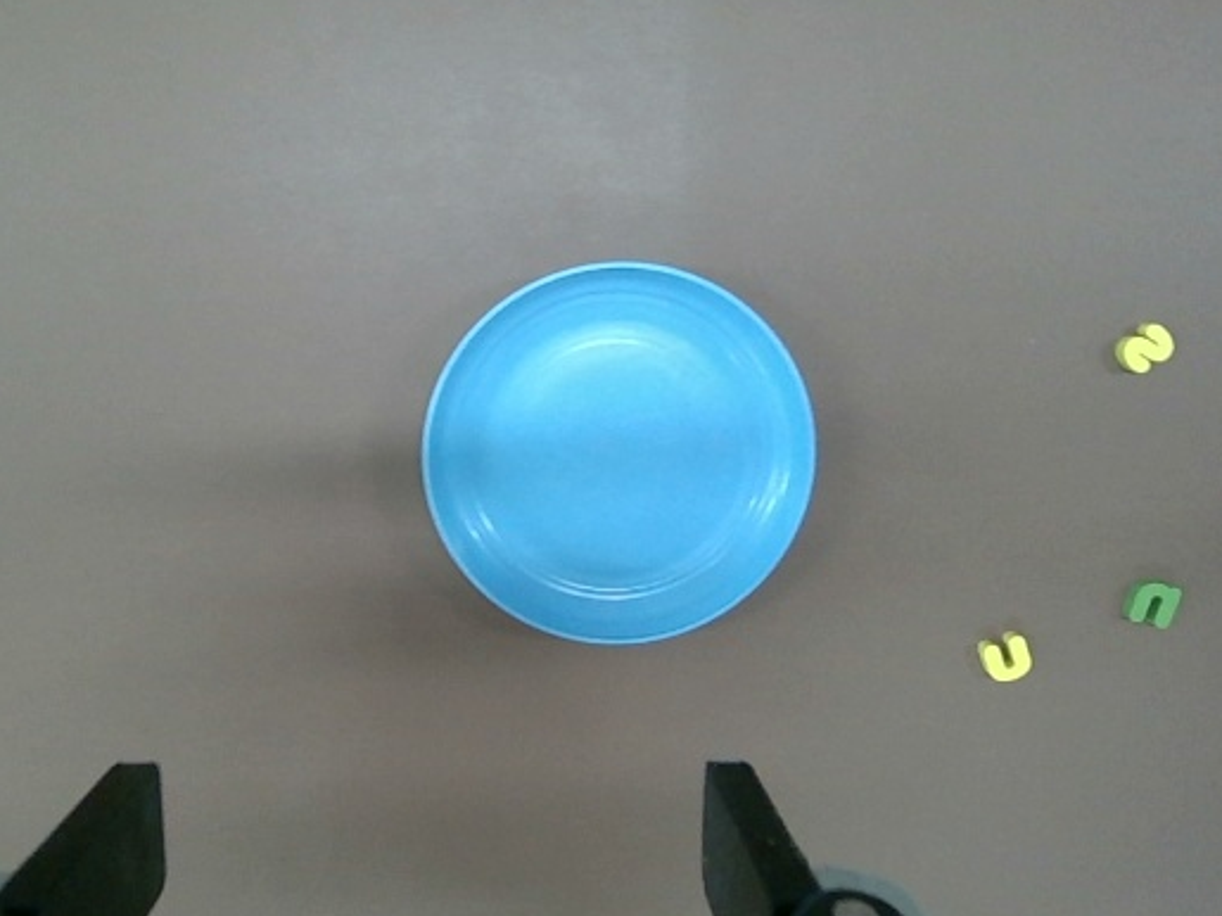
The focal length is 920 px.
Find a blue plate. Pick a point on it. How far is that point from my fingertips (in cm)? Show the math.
Where the fingertips would meet: pixel (436, 782), depth: about 16.4 cm
Blue plate: pixel (620, 423), depth: about 47.9 cm
Forward = object depth - fingertip depth = 47.9 - 16.4 = 31.5 cm
Right of the fingertips: about 7.6 cm
Down from the fingertips: about -6.8 cm
Straight-line distance = sqrt(forward^2 + right^2 + down^2) = sqrt(31.5^2 + 7.6^2 + (-6.8)^2) = 33.1 cm
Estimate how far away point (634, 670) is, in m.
0.507
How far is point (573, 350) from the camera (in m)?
0.473
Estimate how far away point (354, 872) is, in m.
0.525
